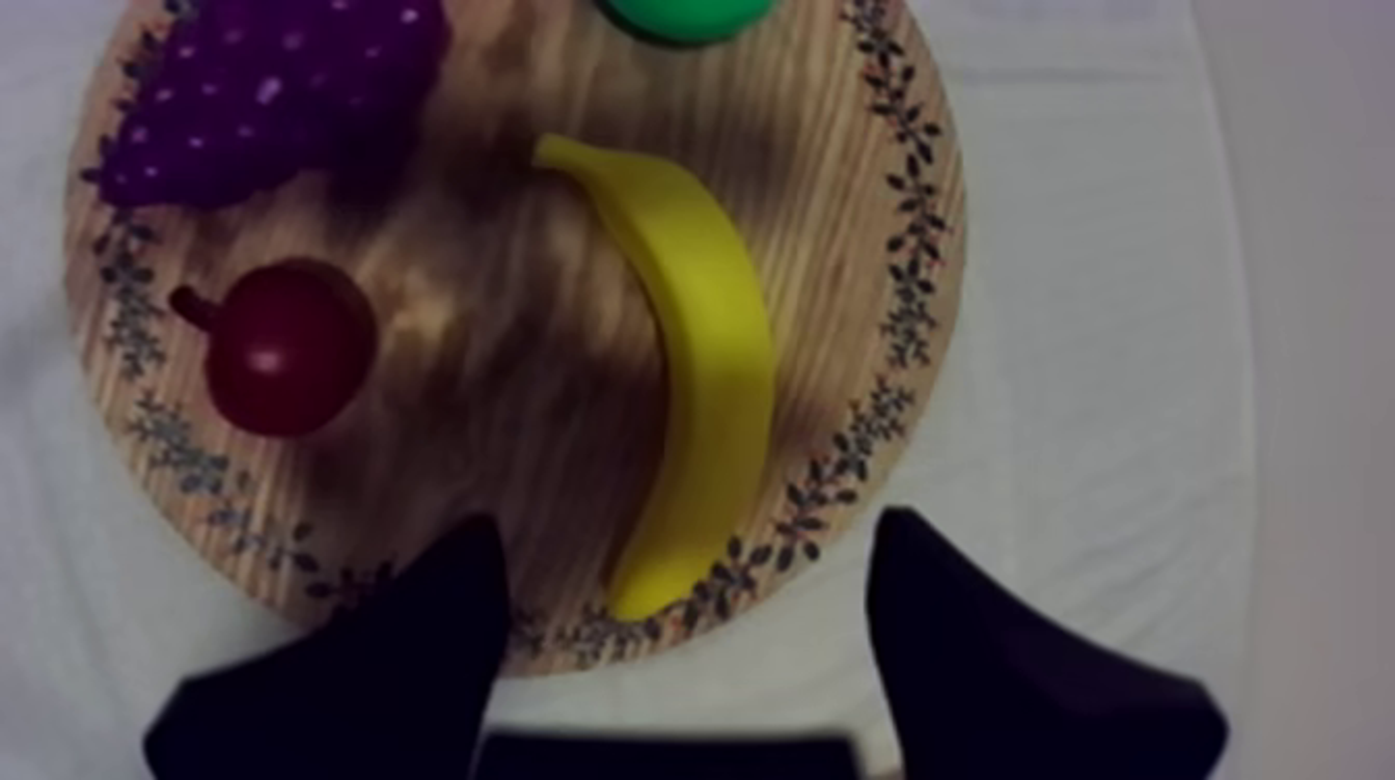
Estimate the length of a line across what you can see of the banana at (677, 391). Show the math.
True span ≈ 12.6 cm
Opposite edges: (640, 154), (707, 578)
Apparent span = √((707 - 640)² + (578 - 154)²) = 429 px
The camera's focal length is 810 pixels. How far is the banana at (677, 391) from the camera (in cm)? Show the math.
Depth = focal length × true span / apparent span = 810 × 12.6 / 429 = 23.8 cm
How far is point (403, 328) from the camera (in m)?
0.23
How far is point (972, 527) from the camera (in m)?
0.30
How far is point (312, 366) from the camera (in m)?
0.18
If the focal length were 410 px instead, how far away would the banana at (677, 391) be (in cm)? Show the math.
Depth = focal length × true span / apparent span = 410 × 12.6 / 429 = 12.0 cm
